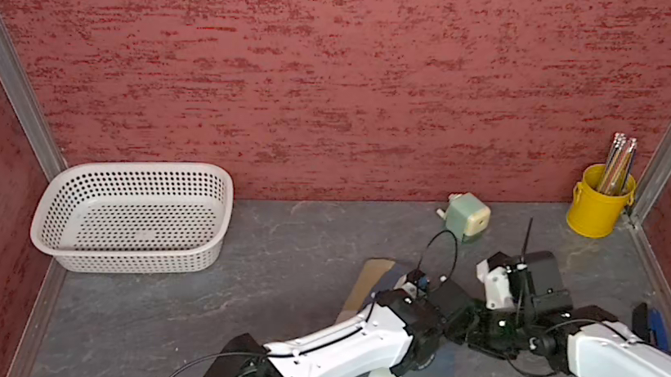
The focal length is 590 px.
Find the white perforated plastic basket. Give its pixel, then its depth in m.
(163, 214), 1.211 m
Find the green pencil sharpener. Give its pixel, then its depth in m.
(465, 217), 1.126 m
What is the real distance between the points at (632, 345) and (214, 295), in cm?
71.5
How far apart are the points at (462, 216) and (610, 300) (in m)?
0.312
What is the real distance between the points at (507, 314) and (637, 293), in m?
0.456
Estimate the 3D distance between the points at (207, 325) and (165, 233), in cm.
24.0
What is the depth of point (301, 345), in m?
0.598
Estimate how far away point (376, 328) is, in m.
0.656
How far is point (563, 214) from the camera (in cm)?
123.1
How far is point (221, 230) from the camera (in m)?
1.070
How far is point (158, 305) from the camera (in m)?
1.080
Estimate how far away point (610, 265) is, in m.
1.155
